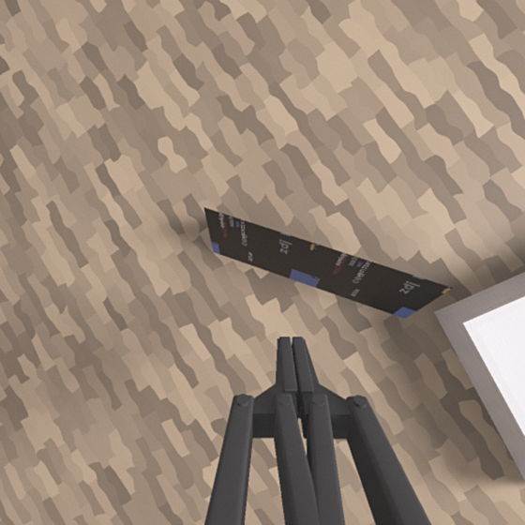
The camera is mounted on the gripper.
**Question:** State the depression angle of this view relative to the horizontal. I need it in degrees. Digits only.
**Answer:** 82

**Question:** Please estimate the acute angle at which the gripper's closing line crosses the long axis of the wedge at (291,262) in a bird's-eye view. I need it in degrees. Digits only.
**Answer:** 18

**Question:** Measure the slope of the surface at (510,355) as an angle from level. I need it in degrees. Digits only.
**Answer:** 0

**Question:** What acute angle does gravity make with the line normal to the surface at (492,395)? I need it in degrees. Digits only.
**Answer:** 90

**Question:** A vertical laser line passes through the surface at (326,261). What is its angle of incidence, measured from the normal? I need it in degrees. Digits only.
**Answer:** 58

